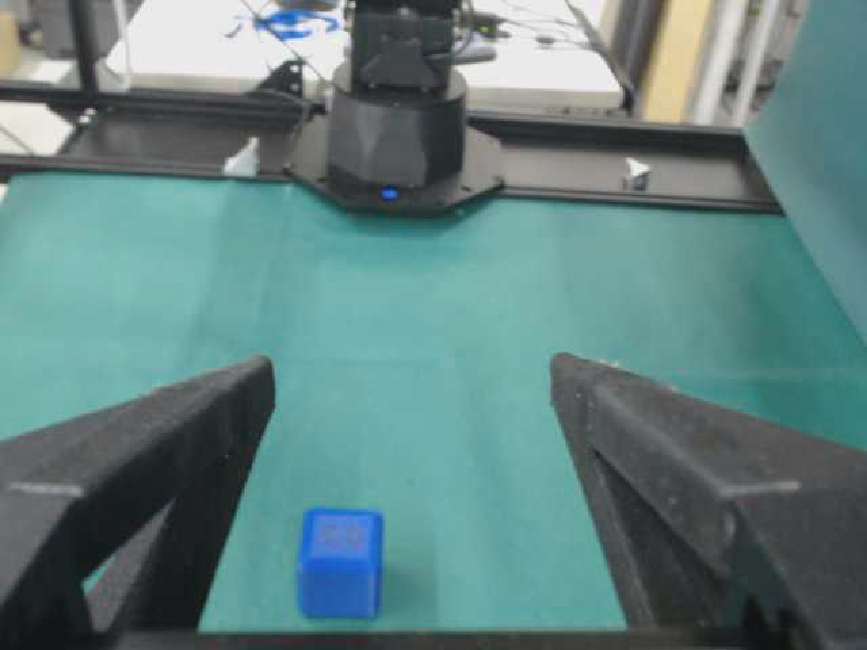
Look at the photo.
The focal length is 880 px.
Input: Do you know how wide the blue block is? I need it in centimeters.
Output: 3.9 cm
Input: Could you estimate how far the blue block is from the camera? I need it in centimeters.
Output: 41.5 cm
